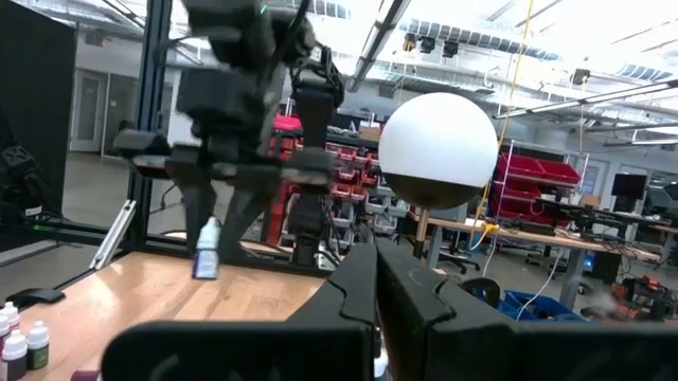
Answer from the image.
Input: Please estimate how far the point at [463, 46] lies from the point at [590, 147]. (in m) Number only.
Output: 2.37
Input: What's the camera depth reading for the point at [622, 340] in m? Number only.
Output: 0.04
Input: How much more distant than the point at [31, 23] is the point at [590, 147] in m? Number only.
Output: 2.65
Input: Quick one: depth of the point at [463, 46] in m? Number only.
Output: 4.39
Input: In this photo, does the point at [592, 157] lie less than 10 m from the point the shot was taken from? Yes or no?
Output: Yes
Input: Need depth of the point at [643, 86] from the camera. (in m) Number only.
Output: 4.14
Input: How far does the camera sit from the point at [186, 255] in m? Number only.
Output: 0.72
